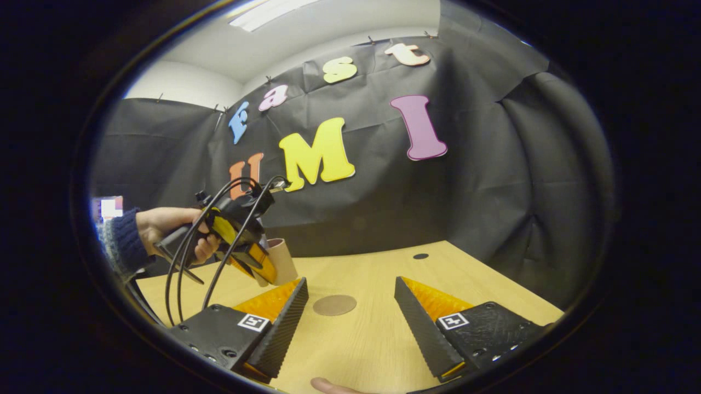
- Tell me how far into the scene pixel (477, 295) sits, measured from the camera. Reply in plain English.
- From the viewpoint of this photo, pixel (477, 295) is 0.215 m away.
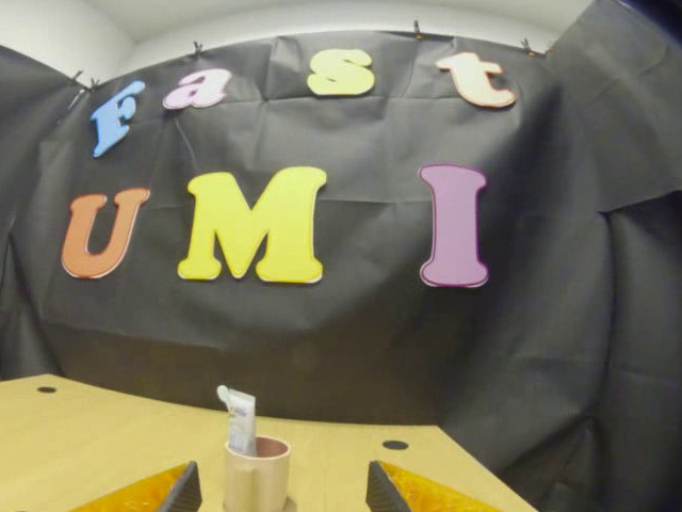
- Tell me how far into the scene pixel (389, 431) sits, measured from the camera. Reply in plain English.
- From the viewpoint of this photo, pixel (389, 431) is 0.638 m away.
